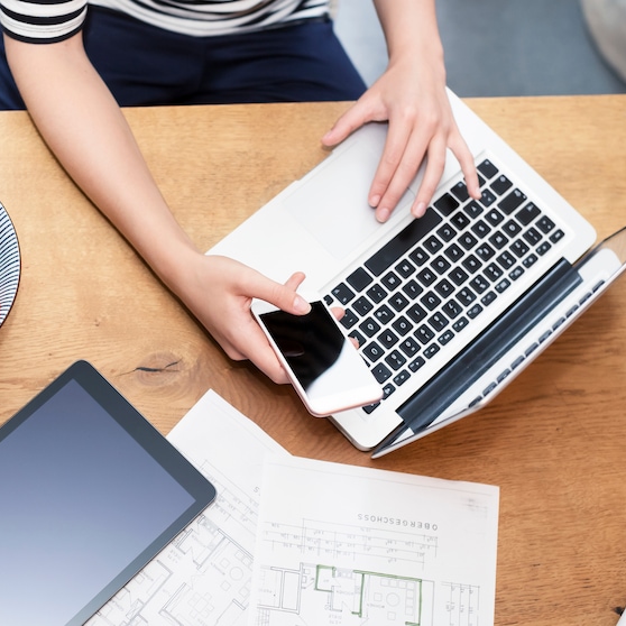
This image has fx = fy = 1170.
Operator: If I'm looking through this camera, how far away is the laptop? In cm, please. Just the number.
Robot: 114.3
